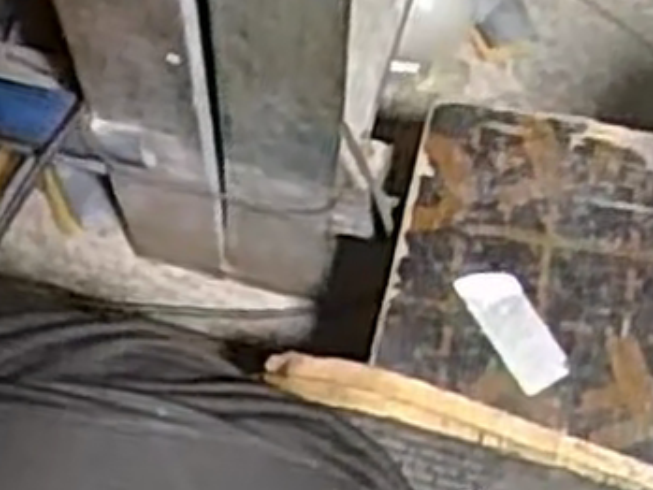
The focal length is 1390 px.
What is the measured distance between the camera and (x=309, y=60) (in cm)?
43.6

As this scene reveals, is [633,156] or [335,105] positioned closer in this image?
[335,105]

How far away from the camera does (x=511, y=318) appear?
49.8cm

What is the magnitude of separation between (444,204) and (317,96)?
3.09 inches

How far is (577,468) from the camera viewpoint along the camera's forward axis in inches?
18.52

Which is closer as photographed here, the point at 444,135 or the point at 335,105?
the point at 335,105

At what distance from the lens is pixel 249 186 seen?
1.791 feet

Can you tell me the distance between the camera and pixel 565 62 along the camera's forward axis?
28.72 inches

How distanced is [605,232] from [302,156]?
4.58 inches

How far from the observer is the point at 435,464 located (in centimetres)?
46.8

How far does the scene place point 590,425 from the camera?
486 millimetres

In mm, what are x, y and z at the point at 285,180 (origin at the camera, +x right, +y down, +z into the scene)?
(-16, -25, 538)

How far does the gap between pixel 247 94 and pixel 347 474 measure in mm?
153

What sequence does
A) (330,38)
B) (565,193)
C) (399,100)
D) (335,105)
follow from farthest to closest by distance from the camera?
(399,100) → (565,193) → (335,105) → (330,38)

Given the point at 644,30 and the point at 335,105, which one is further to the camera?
the point at 644,30

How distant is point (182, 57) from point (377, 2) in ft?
0.546

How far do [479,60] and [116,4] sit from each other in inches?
12.16

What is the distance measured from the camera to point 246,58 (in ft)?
1.472

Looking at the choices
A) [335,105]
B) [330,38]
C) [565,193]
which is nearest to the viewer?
[330,38]

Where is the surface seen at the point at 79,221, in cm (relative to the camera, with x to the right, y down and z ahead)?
(-12.1, -1.1, 68.3)

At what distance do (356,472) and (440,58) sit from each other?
371 mm

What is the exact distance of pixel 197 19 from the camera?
0.456 meters

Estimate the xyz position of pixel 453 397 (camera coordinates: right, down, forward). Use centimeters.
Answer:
(4.4, 5.3, 48.3)
